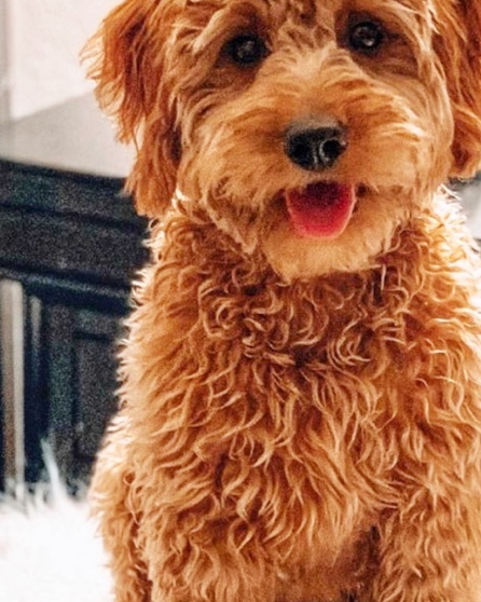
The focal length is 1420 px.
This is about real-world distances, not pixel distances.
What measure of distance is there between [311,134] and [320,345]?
183 millimetres

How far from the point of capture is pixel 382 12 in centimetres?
90

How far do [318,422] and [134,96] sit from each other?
0.25 m

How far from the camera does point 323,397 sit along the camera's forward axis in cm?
97

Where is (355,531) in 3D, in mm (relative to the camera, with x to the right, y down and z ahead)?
(82, 165, 1009)

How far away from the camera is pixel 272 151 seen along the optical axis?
34.1 inches

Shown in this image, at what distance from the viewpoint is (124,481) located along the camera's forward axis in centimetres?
114

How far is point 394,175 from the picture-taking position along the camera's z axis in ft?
2.93

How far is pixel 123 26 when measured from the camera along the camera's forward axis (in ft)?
3.13

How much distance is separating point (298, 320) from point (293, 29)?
20 cm

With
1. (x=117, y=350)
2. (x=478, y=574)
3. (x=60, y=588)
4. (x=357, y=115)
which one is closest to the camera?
(x=357, y=115)

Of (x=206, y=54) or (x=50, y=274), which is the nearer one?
(x=206, y=54)

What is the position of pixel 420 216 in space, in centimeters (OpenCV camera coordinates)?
(13, -6, 100)

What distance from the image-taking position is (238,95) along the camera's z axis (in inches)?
35.8

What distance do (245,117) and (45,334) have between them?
2.59ft

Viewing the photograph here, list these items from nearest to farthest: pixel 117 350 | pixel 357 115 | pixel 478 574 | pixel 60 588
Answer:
1. pixel 357 115
2. pixel 478 574
3. pixel 60 588
4. pixel 117 350

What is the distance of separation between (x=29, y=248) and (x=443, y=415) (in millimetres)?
689

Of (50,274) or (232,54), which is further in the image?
(50,274)

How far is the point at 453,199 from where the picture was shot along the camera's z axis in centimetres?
119

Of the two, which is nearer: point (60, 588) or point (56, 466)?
point (60, 588)

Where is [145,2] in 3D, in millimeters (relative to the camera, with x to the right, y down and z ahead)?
(-62, -195, 942)

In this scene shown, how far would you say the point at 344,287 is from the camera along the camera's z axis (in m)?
0.98

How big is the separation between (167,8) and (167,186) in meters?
0.12
